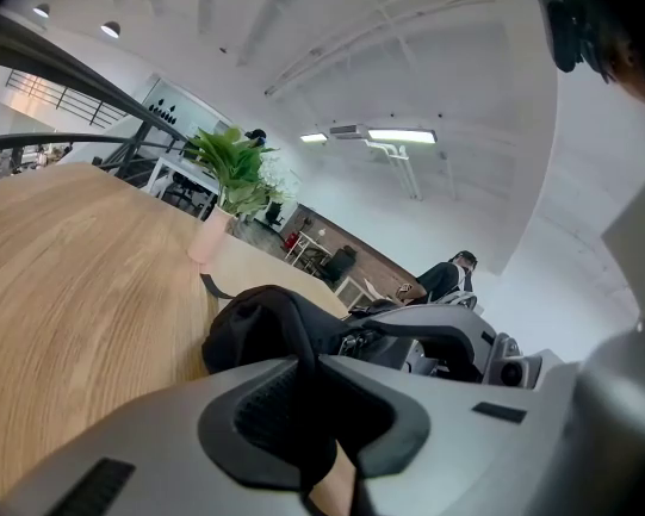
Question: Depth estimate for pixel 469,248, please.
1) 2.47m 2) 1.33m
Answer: 1

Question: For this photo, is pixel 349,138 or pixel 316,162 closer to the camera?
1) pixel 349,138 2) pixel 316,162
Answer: 1

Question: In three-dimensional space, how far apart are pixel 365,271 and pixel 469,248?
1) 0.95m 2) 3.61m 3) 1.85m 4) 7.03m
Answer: 3

